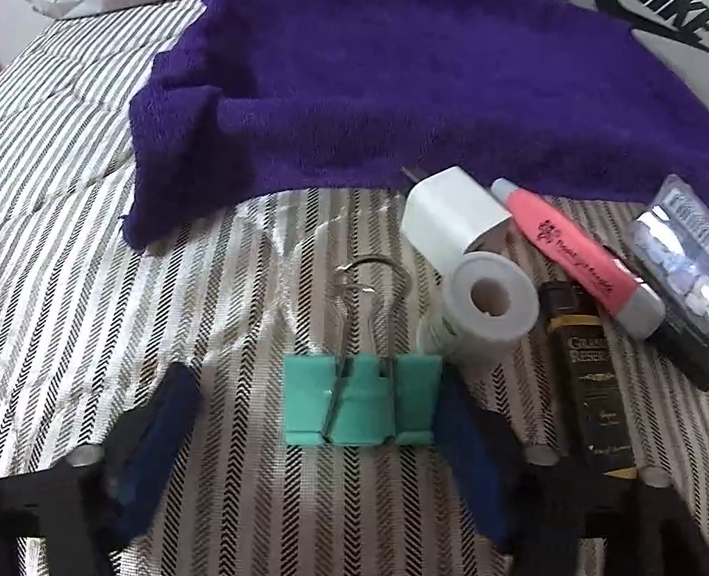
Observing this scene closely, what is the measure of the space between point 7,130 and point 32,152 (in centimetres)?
4.5

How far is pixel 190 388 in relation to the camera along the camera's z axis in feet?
0.359

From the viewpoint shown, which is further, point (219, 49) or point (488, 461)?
point (219, 49)

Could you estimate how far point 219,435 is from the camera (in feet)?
0.366

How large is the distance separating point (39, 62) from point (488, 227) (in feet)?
1.078

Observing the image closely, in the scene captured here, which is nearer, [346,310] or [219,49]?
[346,310]

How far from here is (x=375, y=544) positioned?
9.9 centimetres

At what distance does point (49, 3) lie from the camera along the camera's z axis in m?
0.240

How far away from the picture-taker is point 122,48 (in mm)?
232

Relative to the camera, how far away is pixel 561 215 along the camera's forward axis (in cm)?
14.8

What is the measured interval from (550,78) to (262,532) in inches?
11.49

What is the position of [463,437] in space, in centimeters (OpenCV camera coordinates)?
(2.6, 3.5, 9.3)

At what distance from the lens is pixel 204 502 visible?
10.0 cm

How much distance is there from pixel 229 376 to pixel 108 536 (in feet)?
0.217

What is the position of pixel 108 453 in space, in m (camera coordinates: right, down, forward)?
(-0.050, 0.035, 0.073)

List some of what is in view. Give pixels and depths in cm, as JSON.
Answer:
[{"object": "bed", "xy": [39, 265], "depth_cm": 13.3}, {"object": "striped quilt", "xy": [5, 209], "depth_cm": 14.7}, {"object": "green clip", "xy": [361, 401], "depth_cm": 11.0}]

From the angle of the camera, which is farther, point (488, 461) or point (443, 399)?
point (443, 399)

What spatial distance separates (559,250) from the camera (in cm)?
14.6
